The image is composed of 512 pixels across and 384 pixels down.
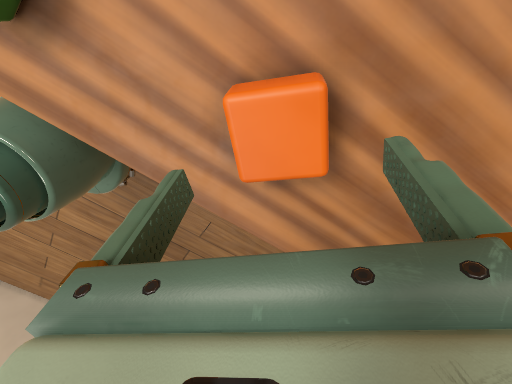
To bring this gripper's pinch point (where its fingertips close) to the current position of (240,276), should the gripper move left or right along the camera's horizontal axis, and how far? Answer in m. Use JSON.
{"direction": "left", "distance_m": 0.017}

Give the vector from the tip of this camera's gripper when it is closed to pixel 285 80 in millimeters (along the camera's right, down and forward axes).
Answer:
(13, -85, 81)

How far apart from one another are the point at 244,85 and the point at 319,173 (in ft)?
0.353

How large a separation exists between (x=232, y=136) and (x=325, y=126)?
0.271 feet

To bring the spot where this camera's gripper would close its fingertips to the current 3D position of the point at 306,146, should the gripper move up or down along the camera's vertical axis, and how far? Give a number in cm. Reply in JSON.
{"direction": "up", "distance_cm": 2.8}

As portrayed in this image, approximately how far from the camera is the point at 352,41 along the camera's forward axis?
0.763 ft

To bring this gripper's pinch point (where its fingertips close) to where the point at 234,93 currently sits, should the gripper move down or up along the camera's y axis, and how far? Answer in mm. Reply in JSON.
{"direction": "up", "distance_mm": 71}

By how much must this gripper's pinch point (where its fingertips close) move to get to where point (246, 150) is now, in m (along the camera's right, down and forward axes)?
(-0.022, -0.026, 0.096)

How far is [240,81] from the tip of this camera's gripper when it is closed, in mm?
149

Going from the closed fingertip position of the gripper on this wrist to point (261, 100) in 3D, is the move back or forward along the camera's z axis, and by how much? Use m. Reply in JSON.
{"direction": "forward", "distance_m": 0.069}

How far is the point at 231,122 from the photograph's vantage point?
23.4 cm

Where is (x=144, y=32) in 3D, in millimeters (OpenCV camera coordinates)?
(-104, -148, 247)

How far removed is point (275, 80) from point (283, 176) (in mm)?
88

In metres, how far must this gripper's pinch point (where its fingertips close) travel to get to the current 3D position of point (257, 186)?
0.177

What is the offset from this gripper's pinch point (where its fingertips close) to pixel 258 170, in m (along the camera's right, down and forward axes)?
(-0.011, -0.008, 0.106)

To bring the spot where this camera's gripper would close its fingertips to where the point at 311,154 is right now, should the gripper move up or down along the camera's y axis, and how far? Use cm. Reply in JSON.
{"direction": "up", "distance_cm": 2.2}

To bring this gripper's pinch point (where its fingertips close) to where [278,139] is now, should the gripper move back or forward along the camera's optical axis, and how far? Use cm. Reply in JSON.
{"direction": "forward", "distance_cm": 8.6}

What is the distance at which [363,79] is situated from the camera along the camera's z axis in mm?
249

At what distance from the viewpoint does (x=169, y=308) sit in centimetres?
6.0

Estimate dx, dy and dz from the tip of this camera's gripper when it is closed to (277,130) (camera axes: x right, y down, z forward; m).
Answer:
(0.006, -0.041, 0.082)
